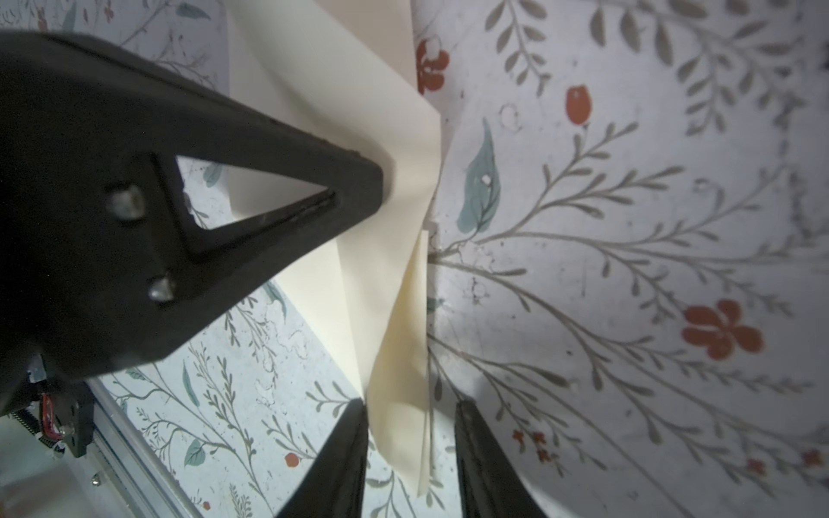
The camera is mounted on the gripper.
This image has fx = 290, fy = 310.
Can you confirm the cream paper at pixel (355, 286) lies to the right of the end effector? nope
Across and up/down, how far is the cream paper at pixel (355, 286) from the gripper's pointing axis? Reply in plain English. To line the gripper up with the cream paper at pixel (355, 286) in its own frame, it should move 2.2 cm to the left and 2.4 cm up.
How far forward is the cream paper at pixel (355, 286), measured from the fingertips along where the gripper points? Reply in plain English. The forward distance from the fingertips along the tool axis to the cream paper at pixel (355, 286) is 3.6 cm.
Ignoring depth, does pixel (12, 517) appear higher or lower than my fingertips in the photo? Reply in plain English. Pixel (12, 517) is lower in the photo.
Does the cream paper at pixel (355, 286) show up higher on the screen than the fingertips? Yep.
